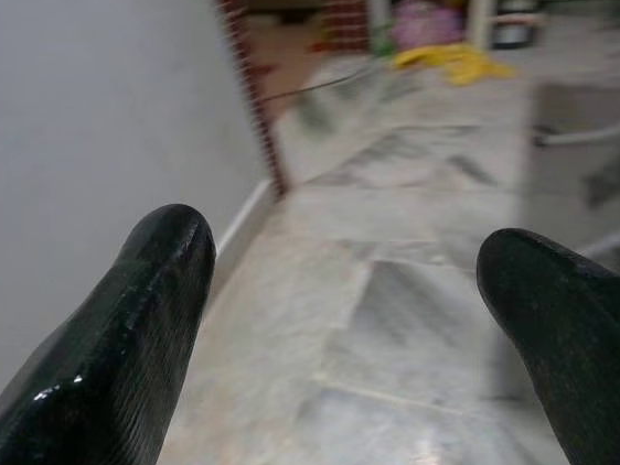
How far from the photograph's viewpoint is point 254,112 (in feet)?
3.496

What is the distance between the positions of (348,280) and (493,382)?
1.206ft

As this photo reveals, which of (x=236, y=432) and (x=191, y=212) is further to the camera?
(x=236, y=432)

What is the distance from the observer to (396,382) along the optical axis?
0.837m

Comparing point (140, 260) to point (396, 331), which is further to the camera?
point (396, 331)

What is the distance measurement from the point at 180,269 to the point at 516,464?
2.686 feet

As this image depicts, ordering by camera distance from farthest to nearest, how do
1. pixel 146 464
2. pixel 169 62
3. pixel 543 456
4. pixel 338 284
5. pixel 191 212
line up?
pixel 338 284 > pixel 169 62 > pixel 543 456 > pixel 191 212 > pixel 146 464

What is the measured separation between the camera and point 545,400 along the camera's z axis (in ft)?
0.257

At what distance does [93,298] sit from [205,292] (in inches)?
1.34

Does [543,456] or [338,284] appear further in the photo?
[338,284]

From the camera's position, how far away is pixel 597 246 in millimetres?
859

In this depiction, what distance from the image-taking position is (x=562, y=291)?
7.4cm

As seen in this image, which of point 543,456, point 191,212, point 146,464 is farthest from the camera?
point 543,456

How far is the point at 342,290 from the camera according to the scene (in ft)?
3.287

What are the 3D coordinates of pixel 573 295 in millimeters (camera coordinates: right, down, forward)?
(43, 10, 71)

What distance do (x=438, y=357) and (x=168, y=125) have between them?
67.9cm

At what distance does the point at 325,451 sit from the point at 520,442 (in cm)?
32.8

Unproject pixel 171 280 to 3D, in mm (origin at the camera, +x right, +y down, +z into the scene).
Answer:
(-23, 8, 77)

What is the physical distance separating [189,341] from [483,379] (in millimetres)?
839

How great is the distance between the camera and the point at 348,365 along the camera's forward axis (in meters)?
0.876

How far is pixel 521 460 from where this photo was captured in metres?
0.719

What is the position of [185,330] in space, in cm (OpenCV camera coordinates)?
(-2.3, 1.9, 8.5)

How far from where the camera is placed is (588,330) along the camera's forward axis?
67 mm
